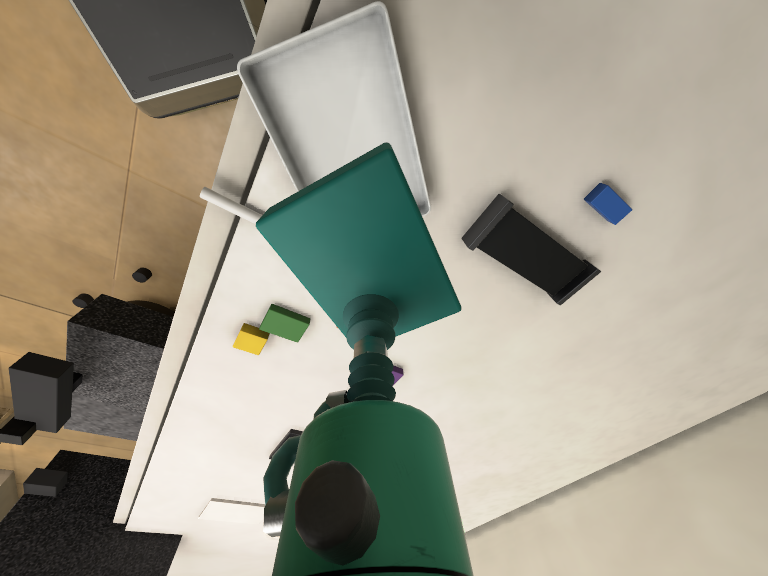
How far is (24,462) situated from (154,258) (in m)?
2.587

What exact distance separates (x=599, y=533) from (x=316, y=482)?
1535 millimetres

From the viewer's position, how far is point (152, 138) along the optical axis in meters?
1.053

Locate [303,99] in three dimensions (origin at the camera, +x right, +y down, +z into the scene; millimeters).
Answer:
(-94, -220, 325)

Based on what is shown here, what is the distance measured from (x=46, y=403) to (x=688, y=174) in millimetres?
1446

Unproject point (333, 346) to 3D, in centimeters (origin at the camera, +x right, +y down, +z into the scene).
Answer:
(-10.3, 12.0, 56.9)

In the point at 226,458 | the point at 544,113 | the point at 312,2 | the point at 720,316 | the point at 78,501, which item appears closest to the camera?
the point at 312,2

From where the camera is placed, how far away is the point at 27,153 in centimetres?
105.0

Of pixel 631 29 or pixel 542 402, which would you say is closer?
pixel 631 29

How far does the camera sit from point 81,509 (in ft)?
3.386

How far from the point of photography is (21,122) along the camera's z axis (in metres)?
0.995

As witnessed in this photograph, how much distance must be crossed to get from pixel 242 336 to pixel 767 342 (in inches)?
47.48

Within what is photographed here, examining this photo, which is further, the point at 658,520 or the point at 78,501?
the point at 78,501

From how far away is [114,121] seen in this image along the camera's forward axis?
1.014 meters

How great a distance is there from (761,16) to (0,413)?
3.395m

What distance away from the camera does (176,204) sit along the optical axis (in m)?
1.198

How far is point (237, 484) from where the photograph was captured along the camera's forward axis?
90.0 cm

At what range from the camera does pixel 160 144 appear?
3.500 feet

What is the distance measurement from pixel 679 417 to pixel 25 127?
7.983ft

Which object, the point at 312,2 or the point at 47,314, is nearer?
the point at 312,2

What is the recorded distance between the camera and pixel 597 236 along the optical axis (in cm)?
46.7

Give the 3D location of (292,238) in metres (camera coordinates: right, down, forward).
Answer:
(-0.033, -0.018, 0.101)

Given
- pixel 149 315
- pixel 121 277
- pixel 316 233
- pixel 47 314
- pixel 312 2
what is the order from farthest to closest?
pixel 47 314
pixel 121 277
pixel 149 315
pixel 312 2
pixel 316 233
